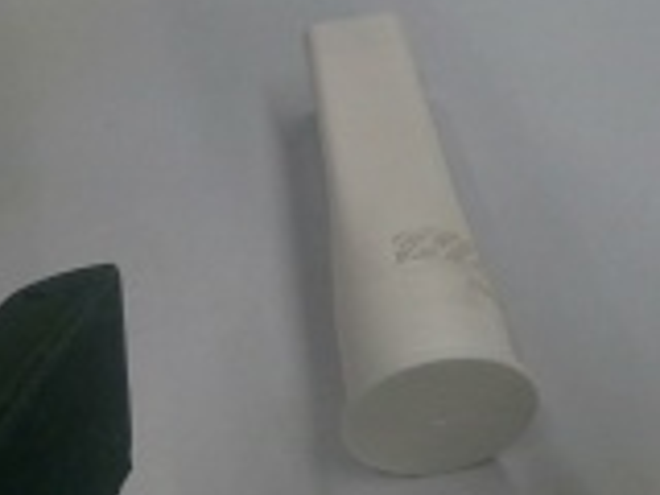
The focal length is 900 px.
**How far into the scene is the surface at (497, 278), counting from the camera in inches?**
about 6.1 inches

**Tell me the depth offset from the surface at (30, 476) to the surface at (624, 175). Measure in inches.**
about 3.8 inches

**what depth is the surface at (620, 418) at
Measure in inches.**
about 5.3 inches

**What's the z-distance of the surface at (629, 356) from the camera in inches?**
about 5.6 inches

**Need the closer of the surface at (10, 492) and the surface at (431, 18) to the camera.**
the surface at (10, 492)

